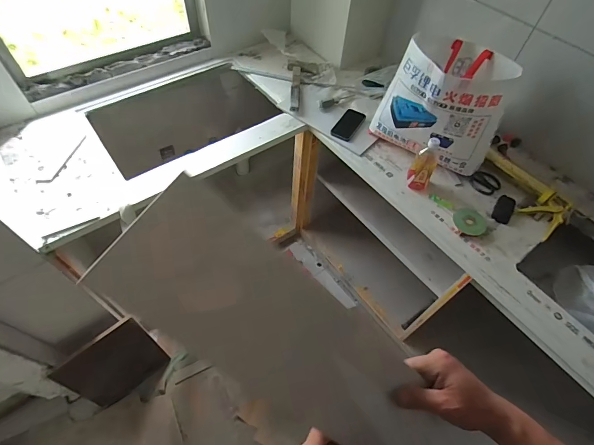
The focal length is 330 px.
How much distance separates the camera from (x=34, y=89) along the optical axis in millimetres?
1242

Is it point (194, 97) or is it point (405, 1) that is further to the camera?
point (194, 97)

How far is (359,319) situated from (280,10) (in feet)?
5.261

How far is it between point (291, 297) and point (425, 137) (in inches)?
36.55

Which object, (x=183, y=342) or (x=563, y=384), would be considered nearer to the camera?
(x=563, y=384)

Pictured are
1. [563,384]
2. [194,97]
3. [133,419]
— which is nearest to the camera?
[563,384]

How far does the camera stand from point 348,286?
1.809 m

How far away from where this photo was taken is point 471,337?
126.6 cm

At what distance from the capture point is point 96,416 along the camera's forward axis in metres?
1.446

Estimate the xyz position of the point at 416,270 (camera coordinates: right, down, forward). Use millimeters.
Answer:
(492, 198, 1381)

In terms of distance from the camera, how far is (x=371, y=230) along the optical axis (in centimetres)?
148.1

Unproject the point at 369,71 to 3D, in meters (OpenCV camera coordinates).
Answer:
(0.303, -0.634, 1.403)

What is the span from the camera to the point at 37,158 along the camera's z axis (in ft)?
3.686

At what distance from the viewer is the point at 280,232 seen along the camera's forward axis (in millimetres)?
1911

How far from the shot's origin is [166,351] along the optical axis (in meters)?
1.524

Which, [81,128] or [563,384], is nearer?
[563,384]

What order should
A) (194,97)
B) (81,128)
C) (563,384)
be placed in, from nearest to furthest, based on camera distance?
(563,384)
(81,128)
(194,97)

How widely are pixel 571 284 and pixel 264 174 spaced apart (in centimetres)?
149.4

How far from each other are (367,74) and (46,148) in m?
1.242

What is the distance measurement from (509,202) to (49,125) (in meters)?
1.616

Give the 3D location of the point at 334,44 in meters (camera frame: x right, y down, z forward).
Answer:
(0.162, -0.771, 1.443)

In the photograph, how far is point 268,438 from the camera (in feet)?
4.587

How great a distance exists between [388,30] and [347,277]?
119.1 centimetres
